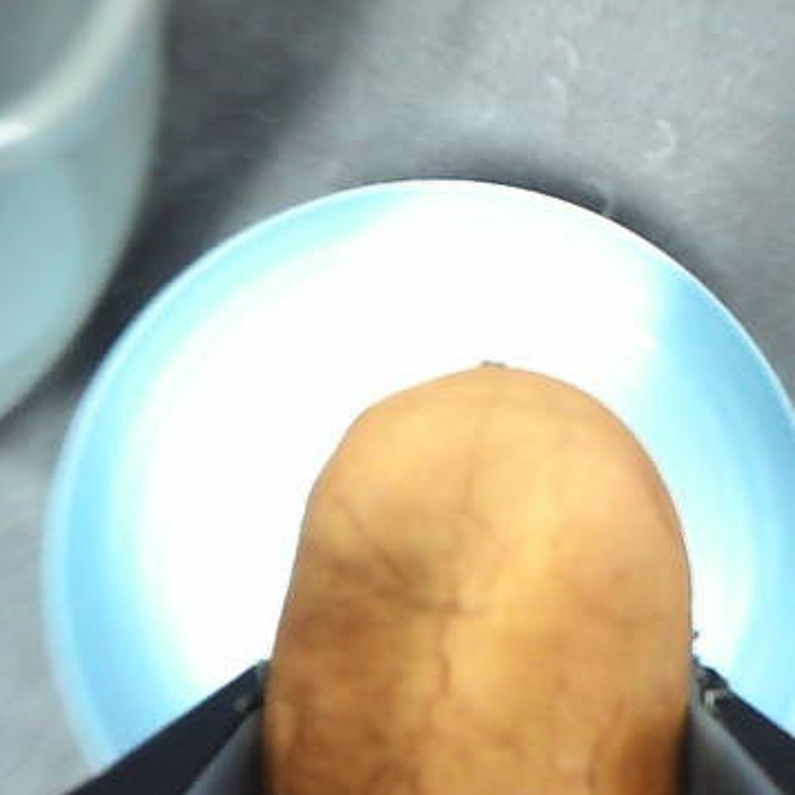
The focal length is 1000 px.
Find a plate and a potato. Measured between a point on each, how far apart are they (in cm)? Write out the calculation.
Plate: at (375, 290), depth: about 27.1 cm
Potato: at (473, 713), depth: about 10.1 cm
Offset across the image: about 8.2 cm
Depth offset = 27.1 - 10.1 = 17.0 cm
Straight-line distance = sqrt(offset across the image^2 + depth offset^2) = sqrt(8.2^2 + 17.0^2) = 18.9 cm
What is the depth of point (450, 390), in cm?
12.0
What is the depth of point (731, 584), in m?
0.273
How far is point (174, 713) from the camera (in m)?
0.277
